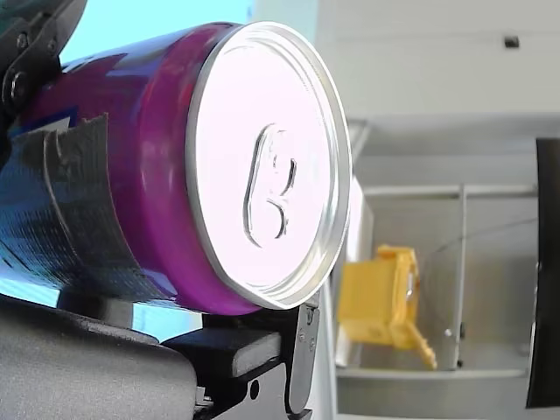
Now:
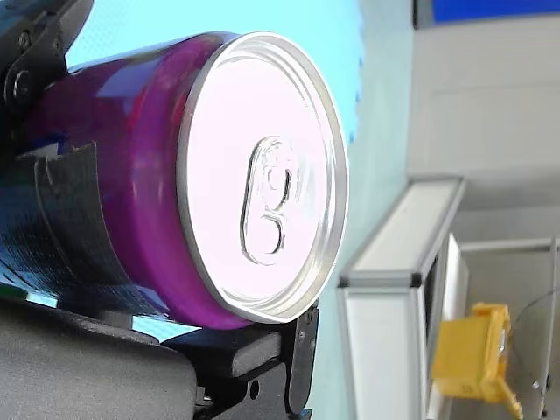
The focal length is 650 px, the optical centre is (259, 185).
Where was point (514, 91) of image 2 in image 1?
[422, 40]
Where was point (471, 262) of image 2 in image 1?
[375, 206]
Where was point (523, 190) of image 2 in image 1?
[430, 137]
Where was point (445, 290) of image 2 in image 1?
[349, 232]
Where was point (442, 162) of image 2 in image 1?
[345, 107]
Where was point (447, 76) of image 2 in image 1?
[353, 24]
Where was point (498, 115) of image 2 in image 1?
[404, 63]
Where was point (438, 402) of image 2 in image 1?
[346, 346]
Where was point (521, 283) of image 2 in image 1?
[429, 228]
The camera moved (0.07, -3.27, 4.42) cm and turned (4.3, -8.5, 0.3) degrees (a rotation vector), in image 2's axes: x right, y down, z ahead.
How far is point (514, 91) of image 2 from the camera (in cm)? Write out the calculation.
In image 1: (422, 40)
Lens distortion: too large to triangulate
Depth by eye: about 211.6 cm
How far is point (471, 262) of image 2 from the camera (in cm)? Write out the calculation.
In image 1: (375, 206)
Lens distortion: too large to triangulate
Depth by eye: about 209.9 cm
